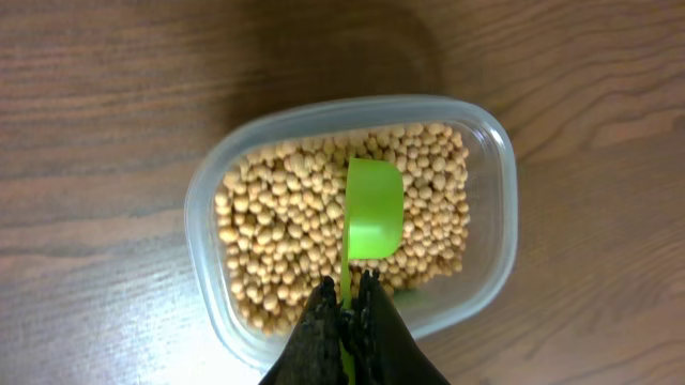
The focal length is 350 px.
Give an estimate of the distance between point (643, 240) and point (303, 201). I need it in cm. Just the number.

35.8

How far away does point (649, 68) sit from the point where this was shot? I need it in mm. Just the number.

304

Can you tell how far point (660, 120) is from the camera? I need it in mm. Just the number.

317

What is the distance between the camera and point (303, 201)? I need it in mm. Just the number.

170

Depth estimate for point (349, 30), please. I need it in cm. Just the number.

21.8

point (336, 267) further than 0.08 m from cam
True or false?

True.

